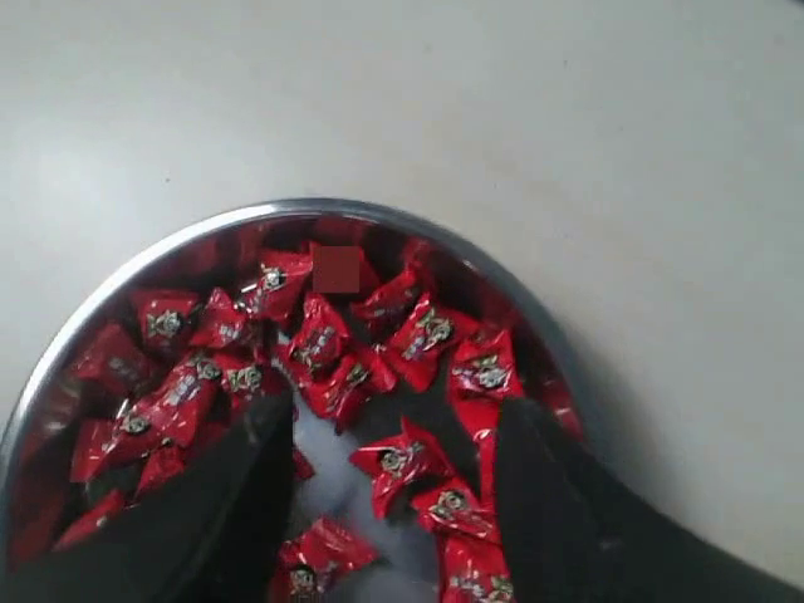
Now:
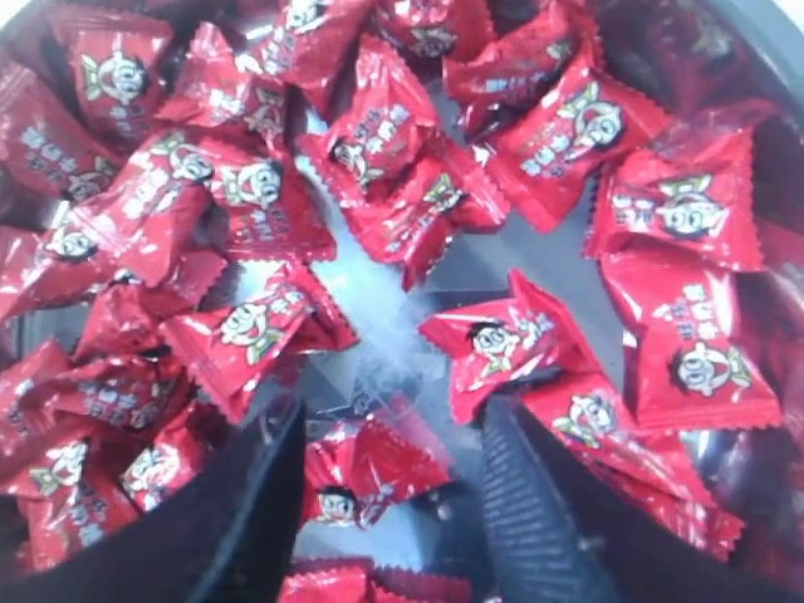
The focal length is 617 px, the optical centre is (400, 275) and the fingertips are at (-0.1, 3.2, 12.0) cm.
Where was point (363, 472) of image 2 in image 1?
[318, 552]
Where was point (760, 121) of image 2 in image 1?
[513, 323]
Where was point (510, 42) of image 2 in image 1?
[387, 288]
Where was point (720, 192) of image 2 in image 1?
[502, 363]
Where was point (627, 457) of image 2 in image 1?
[471, 524]
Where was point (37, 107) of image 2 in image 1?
[119, 345]
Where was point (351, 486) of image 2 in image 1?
[310, 563]
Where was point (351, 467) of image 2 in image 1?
[310, 550]
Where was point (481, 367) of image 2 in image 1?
[387, 479]
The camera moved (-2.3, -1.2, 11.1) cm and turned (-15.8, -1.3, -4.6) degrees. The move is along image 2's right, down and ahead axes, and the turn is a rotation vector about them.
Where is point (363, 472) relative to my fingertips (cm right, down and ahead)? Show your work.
Same point in image 1: (318, 552)
Lens distortion: small
With the camera's turn undone = (318, 552) rotated by (15.8, 1.3, 4.6) degrees = (324, 359)
Shift in y = 359 - 472 = -113 px
Pixels from centre = 359 - 275 = 84 px
Depth = (focal length * move down - pixels from centre * move ahead) / shift = (617 * (-1.2) - 84 * 11.1) / (-113) = (-740.4 - 932.4) / (-113) = -1672.8 / (-113) = 14.8 cm
Right of the camera = (x - centre x) * depth / focal length = (363 - 400) * 14.8 / 617 = -0.9 cm
Down from the camera = (y - centre y) * depth / focal length = (472 - 275) * 14.8 / 617 = 4.7 cm
Offset = (right, down, depth) - fingertips = (-0.9, 4.7, 14.8) - (-0.1, 3.2, 12.0) = (-0.8, 1.5, 2.8) cm
Between the fingers? no
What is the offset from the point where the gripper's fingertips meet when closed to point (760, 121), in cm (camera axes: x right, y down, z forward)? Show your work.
Same point in image 1: (513, 323)
Lens distortion: small
With the camera's turn undone = (513, 323) rotated by (15.8, 1.3, 4.6) degrees = (532, 161)
Shift in x = 532 - 760 = -228 px
Pixels from centre = 532 - 400 = 132 px
Depth = (focal length * move right - pixels from centre * move ahead) / shift = (617 * (-2.3) - 132 * 11.1) / (-228) = (-1419.1 - 1465.2) / (-228) = -2884.3 / (-228) = 12.7 cm
Right of the camera = (x - centre x) * depth / focal length = (760 - 400) * 12.7 / 617 = 7.4 cm
Down from the camera = (y - centre y) * depth / focal length = (121 - 275) * 12.7 / 617 = -3.2 cm
Offset = (right, down, depth) - fingertips = (7.4, -3.2, 12.7) - (-0.1, 3.2, 12.0) = (7.5, -6.4, 0.7) cm
Between the fingers? no
